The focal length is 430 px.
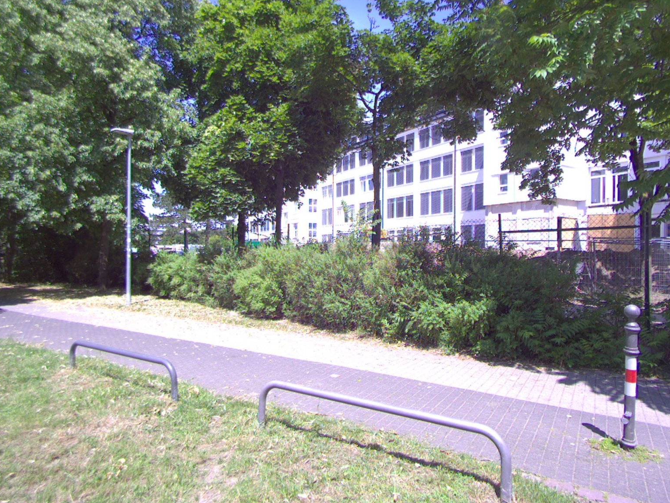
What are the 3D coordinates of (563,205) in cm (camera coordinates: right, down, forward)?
(1959, -376, 3728)

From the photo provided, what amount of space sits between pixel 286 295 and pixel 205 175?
384cm

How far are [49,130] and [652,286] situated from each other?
19.0 meters

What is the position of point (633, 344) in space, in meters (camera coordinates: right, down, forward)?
(3.87, 1.16, 5.64)

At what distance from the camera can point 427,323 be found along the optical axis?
22.2 feet

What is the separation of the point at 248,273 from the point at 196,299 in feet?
10.6

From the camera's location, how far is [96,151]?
12.9 m

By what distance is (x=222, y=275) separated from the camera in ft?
34.0

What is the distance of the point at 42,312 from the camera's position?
32.4ft

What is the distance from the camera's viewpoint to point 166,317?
9.35 m

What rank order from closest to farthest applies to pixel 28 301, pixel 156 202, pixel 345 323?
pixel 345 323 < pixel 28 301 < pixel 156 202

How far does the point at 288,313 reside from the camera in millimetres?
9281

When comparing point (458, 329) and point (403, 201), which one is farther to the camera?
point (403, 201)

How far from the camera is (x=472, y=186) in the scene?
4745 centimetres

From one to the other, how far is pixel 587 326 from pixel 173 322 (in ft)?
24.5

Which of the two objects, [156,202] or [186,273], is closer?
[186,273]

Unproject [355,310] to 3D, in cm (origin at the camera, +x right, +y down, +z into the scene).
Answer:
(37, 108, 810)

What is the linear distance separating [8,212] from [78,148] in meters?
9.01

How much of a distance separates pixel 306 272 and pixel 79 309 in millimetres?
5857

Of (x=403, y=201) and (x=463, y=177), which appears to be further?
(x=403, y=201)

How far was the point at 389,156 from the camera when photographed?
365 inches

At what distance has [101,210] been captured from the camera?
13.2m

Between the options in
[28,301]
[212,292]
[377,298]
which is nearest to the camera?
[377,298]
